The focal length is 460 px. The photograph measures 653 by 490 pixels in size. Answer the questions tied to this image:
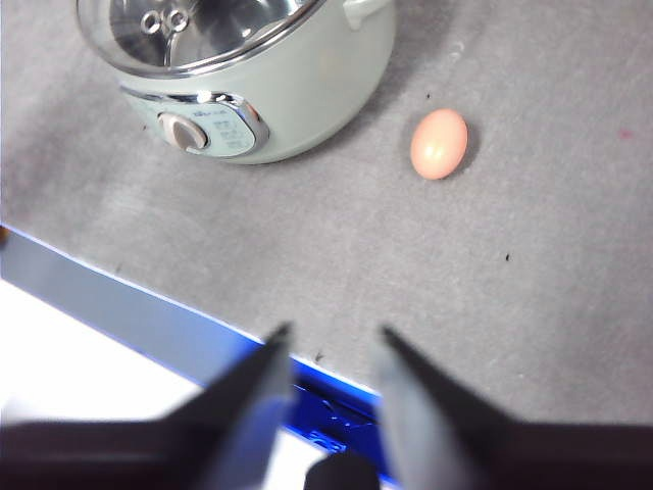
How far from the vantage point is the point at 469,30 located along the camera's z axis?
0.429 meters

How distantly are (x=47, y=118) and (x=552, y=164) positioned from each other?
0.551m

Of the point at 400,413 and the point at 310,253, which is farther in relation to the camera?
the point at 310,253

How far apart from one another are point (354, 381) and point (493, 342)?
4.13 inches

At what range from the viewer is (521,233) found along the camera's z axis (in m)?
0.350

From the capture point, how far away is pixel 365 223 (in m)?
0.389

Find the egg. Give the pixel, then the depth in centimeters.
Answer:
[439,143], 35.7 centimeters

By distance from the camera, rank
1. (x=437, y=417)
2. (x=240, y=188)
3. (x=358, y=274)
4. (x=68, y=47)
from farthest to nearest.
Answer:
(x=68, y=47) → (x=240, y=188) → (x=358, y=274) → (x=437, y=417)

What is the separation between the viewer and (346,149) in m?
0.421

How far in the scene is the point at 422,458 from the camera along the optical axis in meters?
0.084

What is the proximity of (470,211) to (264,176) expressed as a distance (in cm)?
19.1

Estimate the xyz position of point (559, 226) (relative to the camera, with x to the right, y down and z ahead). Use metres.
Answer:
(0.167, -0.013, 0.344)

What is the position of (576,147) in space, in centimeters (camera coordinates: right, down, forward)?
(18.9, -7.5, 36.1)

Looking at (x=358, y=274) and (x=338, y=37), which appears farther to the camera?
(x=358, y=274)

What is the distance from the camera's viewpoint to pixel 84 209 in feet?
1.578

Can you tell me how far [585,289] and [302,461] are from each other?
0.769 ft

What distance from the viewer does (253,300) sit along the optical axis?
39.3 centimetres

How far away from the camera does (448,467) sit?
7.2cm
